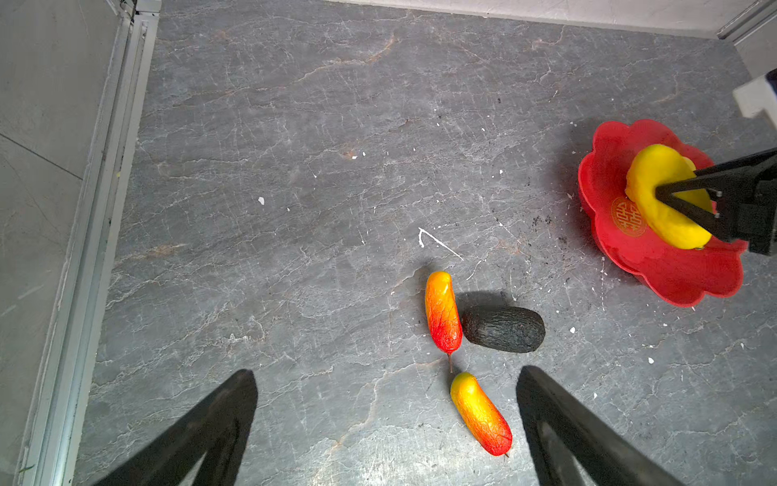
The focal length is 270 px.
The fruit bowl at pixel column 684, row 274 is placed, relative to the orange-red fruit at pixel column 446, row 333, to the right in this shot.
To reach the orange-red fruit at pixel column 446, row 333, the yellow fruit at pixel column 659, row 166 would have to move horizontally in the image, toward the left.
Considering only the image's vertical axis, the way the fruit bowl at pixel column 684, row 274 lies from the yellow fruit at pixel column 659, row 166 is down.
